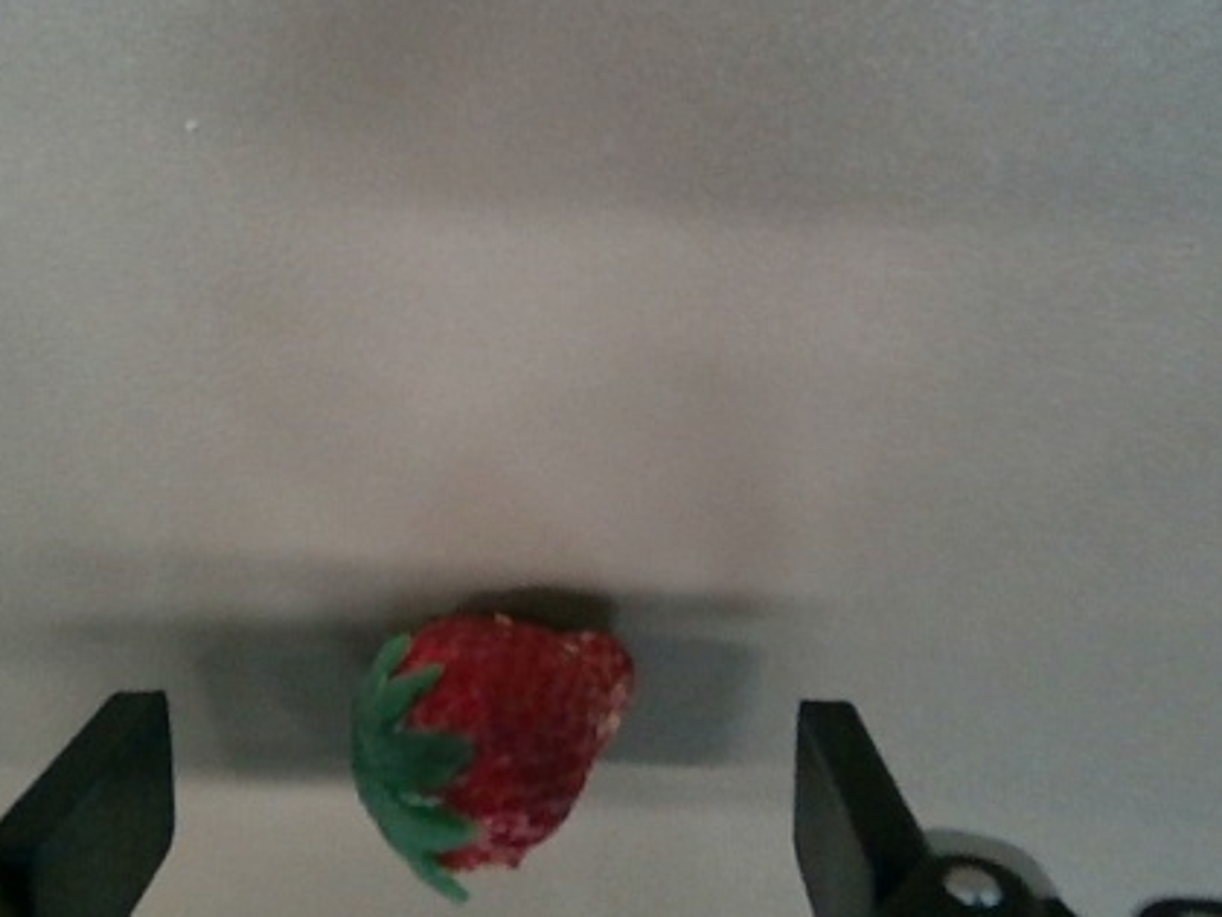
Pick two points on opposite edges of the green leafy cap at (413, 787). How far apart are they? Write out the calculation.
Actual span ≈ 2.8 cm
Edge pixels: (403, 635), (419, 876)
Span in pixels = √((419 - 403)² + (876 - 635)²) = 242 px
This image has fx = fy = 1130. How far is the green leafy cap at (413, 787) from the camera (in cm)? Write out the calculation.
Distance from the camera = focal length · actual span / span in pixels = 1130 · 2.8 / 242 = 13.1 cm
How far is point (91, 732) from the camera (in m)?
0.14
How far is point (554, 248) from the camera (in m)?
0.13
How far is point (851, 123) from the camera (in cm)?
12.8
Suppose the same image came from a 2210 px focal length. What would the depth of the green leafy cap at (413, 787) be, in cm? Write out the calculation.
Distance from the camera = focal length · actual span / span in pixels = 2210 · 2.8 / 242 = 25.6 cm
